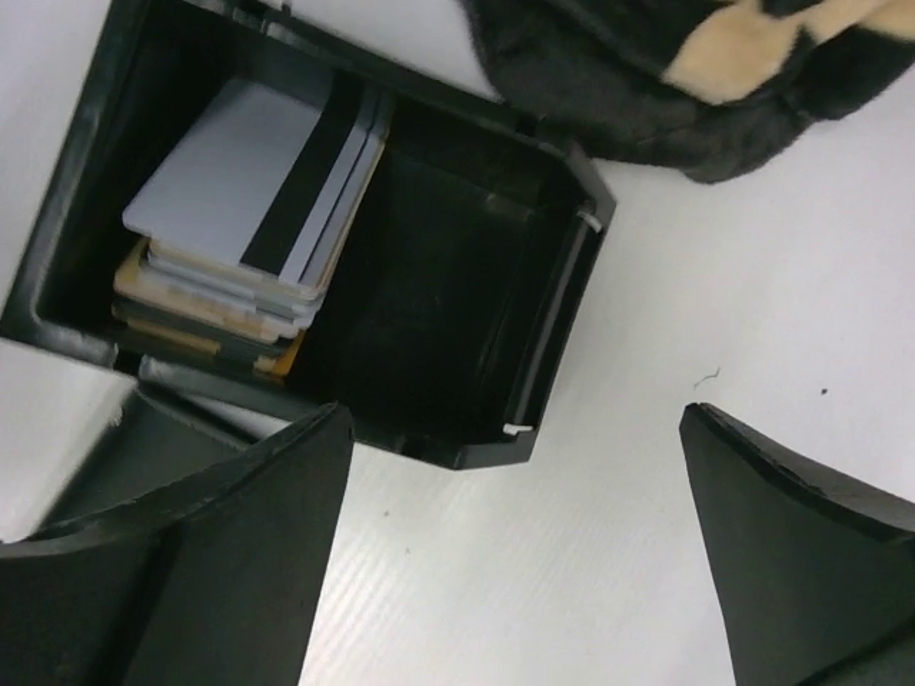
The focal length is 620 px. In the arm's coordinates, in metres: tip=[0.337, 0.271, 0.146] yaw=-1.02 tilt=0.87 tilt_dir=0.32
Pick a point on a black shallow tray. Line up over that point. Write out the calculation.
Black shallow tray: at (442, 325)
Spot straight below the gripper: (439, 367)
Offset right in the picture ≈ 0.001 m
Offset up in the picture ≈ 0.019 m
Picture right, in the arm's axes = (cos(yaw), sin(yaw)) = (cos(-1.02), sin(-1.02)) = (0.523, -0.852)
Picture up, in the arm's axes = (-sin(yaw), cos(yaw)) = (0.852, 0.523)
Move = offset right × picture right + offset up × picture up = 0.001 × (0.523, -0.852) + 0.019 × (0.852, 0.523) = (0.017, 0.009) m
Goal = tip + move = (0.337, 0.271) + (0.017, 0.009) = (0.354, 0.280) m
Distance to move = √(0.017² + 0.009²) = 0.019 m
Lined up to begin with (within 0.02 m)? 0.019 < 0.02, so yes
